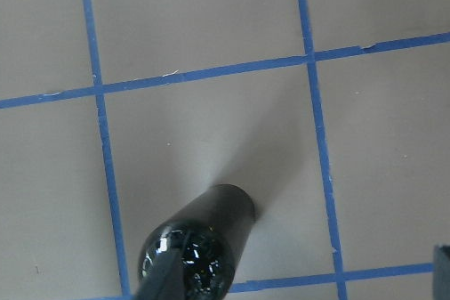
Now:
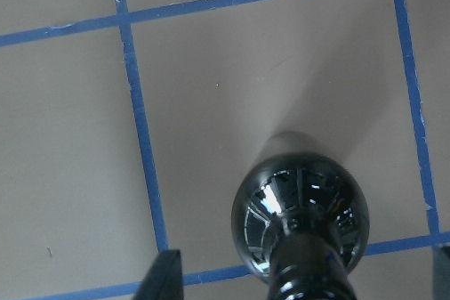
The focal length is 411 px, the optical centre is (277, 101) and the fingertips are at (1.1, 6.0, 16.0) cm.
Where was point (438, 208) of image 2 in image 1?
[342, 251]
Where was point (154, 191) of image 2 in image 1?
[118, 226]
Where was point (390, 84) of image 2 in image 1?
[305, 148]
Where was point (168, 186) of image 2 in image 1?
[129, 223]
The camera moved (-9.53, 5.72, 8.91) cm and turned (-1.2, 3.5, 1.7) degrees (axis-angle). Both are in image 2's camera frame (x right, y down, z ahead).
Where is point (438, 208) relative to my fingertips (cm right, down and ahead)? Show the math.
Same point in image 1: (342, 251)
Lens distortion: small
Without the rotation = (342, 251) rotated by (1.2, -3.5, -1.7) degrees = (320, 239)
Disparity in x = 320 - 438 = -118 px
Pixels from centre = 320 - 277 = 43 px
Depth = (focal length * move right - pixels from centre * move ahead) / disparity = (411 * (-9.53) - 43 * 8.91) / (-118) = (-3916.83 - 383.13) / (-118) = -4299.96 / (-118) = 36.4 cm
Right of the camera = (x - centre x) * depth / focal length = (438 - 277) * 36.4 / 411 = 14.3 cm
Down from the camera = (y - centre y) * depth / focal length = (208 - 101) * 36.4 / 411 = 9.5 cm
From the fingertips = (right, down, depth) - fingertips = (14.3, 9.5, 36.4) - (1.1, 6.0, 16.0) = (13.2, 3.5, 20.4) cm
Would closing now pinch that exact spot? no
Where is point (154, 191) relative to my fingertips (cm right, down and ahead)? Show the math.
Same point in image 1: (118, 226)
Lens distortion: small
Without the rotation = (118, 226) rotated by (1.2, -3.5, -1.7) degrees = (93, 225)
Disparity in x = 93 - 154 = -61 px
Pixels from centre = 93 - 277 = -184 px
Depth = (focal length * move right - pixels from centre * move ahead) / disparity = (411 * (-9.53) - (-184) * 8.91) / (-61) = (-3916.83 - (-1639.44)) / (-61) = -2277.39 / (-61) = 37.3 cm
Right of the camera = (x - centre x) * depth / focal length = (154 - 277) * 37.3 / 411 = -11.2 cm
Down from the camera = (y - centre y) * depth / focal length = (191 - 101) * 37.3 / 411 = 8.2 cm
From the fingertips = (right, down, depth) - fingertips = (-11.2, 8.2, 37.3) - (1.1, 6.0, 16.0) = (-12.3, 2.2, 21.3) cm
Would closing now pinch that exact spot? no
